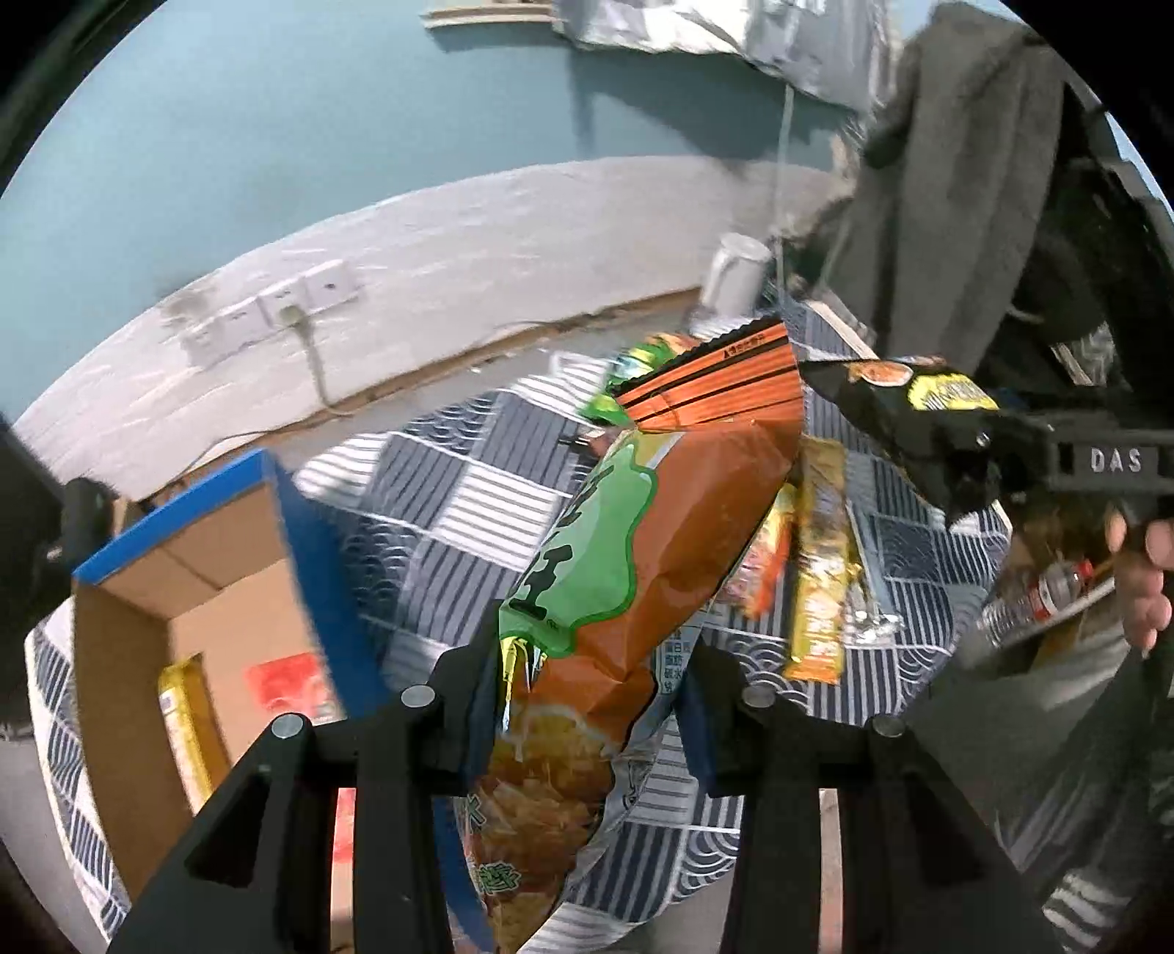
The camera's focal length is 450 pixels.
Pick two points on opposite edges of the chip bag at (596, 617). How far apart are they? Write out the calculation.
True size ≈ 4.1 cm
Endpoints: (519, 581), (686, 659)
Size in the image = √((686 − 519)² + (659 − 581)²) = 184 px
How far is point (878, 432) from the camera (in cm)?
15.9
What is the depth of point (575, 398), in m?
0.392
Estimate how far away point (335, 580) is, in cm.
25.6
